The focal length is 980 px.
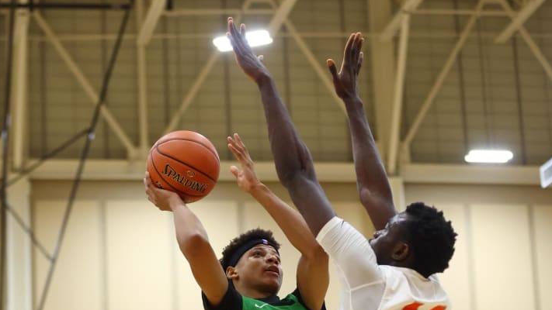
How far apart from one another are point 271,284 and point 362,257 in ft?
6.08

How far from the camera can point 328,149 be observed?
1727cm

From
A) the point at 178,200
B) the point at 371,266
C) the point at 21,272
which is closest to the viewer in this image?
the point at 371,266

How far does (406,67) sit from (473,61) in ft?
4.22

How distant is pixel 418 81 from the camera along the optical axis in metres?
17.6

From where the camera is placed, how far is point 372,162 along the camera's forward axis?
4.66 metres

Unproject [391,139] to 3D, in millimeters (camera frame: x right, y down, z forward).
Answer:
(1943, -267, 16516)

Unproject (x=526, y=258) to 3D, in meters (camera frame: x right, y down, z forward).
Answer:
(4.41, 1.82, 17.30)

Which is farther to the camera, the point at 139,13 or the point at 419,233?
the point at 139,13

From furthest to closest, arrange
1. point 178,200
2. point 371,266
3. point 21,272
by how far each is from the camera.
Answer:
point 21,272, point 178,200, point 371,266

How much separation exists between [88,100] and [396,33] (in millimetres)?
5415

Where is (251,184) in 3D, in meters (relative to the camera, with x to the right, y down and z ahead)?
(-0.13, 0.15, 5.05)

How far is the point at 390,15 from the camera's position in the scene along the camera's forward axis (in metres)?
17.4

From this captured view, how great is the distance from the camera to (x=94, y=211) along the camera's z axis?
52.9ft

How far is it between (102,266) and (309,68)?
16.3 ft

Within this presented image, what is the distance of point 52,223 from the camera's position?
1591 cm

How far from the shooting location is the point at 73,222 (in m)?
16.0

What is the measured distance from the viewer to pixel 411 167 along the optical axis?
55.8 feet

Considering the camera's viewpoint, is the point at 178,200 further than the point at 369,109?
No

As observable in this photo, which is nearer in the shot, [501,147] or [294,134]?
[294,134]

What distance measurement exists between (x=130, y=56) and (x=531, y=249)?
25.5 feet

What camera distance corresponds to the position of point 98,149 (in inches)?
652

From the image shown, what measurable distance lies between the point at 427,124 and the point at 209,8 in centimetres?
438
